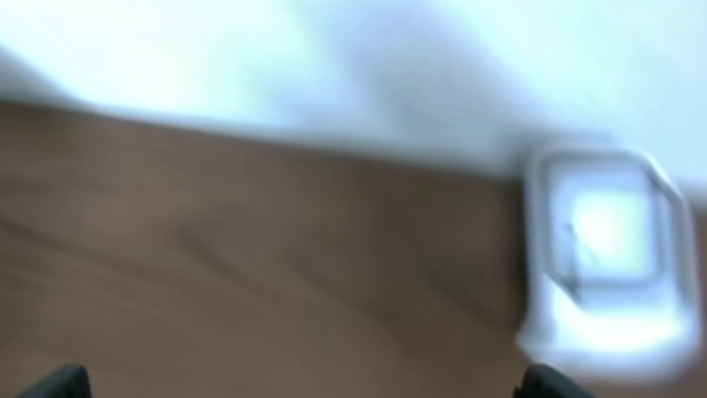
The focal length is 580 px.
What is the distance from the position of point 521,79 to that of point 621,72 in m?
0.059

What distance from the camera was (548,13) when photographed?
0.341 metres

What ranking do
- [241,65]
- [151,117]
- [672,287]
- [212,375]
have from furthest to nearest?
[151,117]
[241,65]
[212,375]
[672,287]

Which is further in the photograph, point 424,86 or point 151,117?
point 151,117

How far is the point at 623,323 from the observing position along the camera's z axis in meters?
0.355

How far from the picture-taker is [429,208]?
1.494ft

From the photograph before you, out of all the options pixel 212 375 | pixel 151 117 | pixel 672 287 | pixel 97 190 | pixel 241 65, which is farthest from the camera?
pixel 151 117

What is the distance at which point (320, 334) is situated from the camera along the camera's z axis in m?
0.404

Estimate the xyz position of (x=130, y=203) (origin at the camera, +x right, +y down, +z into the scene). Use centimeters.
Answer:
(-17.6, 0.4, 44.5)

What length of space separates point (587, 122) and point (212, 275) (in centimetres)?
28.7

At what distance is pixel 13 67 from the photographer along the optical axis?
45.1 centimetres

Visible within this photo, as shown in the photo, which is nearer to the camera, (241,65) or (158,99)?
(241,65)

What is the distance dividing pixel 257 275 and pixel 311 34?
6.84 inches

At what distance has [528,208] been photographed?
37.1 centimetres

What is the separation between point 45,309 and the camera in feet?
1.315

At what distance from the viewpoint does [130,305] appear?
406mm

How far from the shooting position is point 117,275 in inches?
16.40

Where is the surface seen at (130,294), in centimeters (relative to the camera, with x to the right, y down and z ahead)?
(-16.2, 7.0, 41.0)

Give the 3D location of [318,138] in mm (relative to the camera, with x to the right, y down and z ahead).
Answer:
(-30, -49, 480)

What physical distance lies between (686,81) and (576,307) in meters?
0.156

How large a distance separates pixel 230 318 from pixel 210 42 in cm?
19.3

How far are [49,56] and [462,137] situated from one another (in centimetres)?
32.6

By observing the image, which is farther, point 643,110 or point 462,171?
point 462,171
